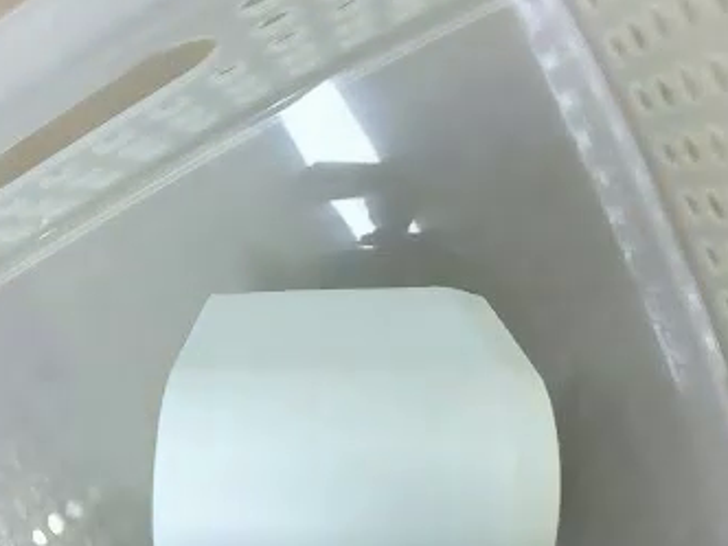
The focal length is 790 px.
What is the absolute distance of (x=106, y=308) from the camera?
0.592 ft

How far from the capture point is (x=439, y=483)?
7.9cm

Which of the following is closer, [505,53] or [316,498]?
[316,498]

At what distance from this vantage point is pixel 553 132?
0.174 m

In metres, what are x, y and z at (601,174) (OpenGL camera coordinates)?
(0.054, 0.023, -0.175)

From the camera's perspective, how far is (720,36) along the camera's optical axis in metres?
0.117

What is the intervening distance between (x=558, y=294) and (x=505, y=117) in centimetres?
4.2

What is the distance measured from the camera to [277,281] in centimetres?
17.9

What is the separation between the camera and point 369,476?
79 mm

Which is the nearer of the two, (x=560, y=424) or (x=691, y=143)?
(x=691, y=143)

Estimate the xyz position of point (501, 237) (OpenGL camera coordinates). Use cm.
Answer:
(3.1, 0.8, -17.7)

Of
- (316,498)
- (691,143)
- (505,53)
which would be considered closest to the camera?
(316,498)

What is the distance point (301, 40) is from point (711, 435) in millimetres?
132

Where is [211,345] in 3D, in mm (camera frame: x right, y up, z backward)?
(-18, -8, -92)

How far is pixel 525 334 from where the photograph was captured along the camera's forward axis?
179 millimetres

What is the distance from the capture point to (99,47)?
10.8 centimetres

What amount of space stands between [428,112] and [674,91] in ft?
0.182

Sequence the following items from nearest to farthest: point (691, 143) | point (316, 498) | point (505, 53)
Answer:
point (316, 498) < point (691, 143) < point (505, 53)

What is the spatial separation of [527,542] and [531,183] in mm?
109

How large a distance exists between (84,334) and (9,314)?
20 mm

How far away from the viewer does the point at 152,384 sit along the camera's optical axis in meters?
0.182

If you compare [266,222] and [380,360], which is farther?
[266,222]

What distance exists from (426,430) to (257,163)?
108 millimetres
